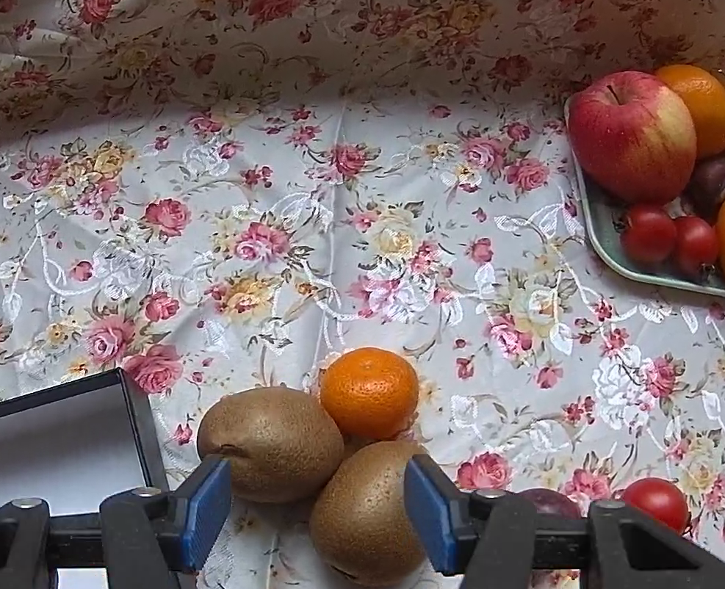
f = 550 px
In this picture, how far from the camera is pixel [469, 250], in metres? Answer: Around 0.28 metres.
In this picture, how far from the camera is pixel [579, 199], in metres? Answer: Around 0.30 metres.
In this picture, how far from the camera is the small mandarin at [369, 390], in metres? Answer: Around 0.21 metres.
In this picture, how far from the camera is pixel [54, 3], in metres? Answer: Around 0.25 metres.
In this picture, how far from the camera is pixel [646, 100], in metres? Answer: Around 0.25 metres.
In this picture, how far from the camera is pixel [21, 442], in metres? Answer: Around 0.21 metres.
